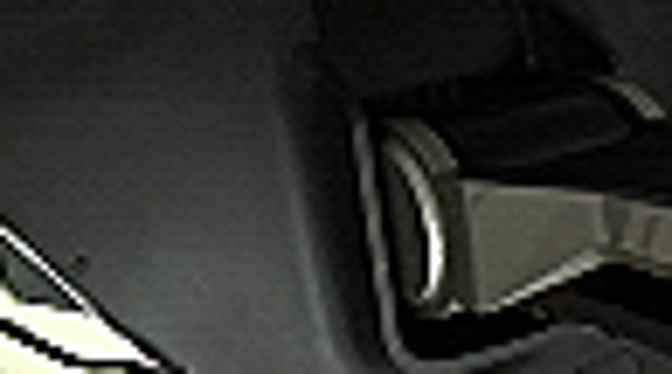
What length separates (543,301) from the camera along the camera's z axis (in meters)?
0.323

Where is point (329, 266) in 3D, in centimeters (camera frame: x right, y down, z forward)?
(-0.5, 5.1, 41.1)

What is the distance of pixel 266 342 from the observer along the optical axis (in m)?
0.411

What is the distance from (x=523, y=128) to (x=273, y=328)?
200mm

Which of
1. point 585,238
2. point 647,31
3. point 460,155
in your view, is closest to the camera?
point 585,238

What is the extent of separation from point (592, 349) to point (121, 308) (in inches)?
13.08

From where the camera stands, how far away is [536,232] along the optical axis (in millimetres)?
312

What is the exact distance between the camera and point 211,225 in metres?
0.400

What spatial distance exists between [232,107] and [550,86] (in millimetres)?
213

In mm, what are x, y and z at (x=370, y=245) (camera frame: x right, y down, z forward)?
(21, 36, 400)

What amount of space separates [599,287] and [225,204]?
21.7cm

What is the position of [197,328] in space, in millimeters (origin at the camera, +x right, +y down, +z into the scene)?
(-88, 90, 402)

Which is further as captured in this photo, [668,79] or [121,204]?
[668,79]

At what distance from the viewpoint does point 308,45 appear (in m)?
0.416

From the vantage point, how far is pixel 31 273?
1.248ft

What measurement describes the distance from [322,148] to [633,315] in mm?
198

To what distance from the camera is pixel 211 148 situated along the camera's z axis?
39.9 cm

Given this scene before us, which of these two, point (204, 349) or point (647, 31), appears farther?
point (647, 31)

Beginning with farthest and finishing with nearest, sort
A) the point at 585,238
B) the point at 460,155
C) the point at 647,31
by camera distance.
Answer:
the point at 647,31
the point at 460,155
the point at 585,238

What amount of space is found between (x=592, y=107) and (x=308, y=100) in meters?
0.179

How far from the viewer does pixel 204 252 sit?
0.400 m

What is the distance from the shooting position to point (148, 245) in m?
0.392

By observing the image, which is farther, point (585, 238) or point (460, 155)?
point (460, 155)
